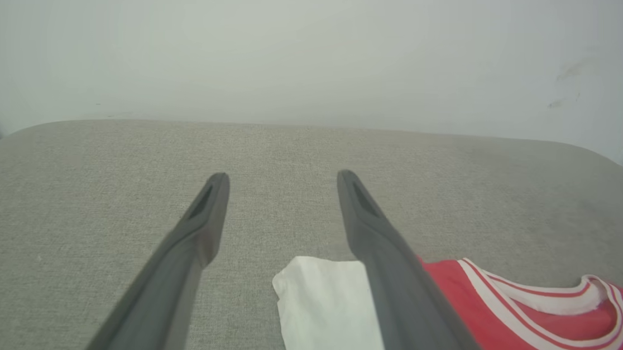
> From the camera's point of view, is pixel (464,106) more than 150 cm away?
no
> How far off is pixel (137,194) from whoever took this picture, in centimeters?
Roughly 28 cm.
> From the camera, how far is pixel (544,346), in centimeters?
Looks like 21 cm.
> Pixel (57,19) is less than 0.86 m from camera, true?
yes
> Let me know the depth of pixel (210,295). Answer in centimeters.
22 cm or so.
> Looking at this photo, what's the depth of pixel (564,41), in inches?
Its depth is about 24 in.
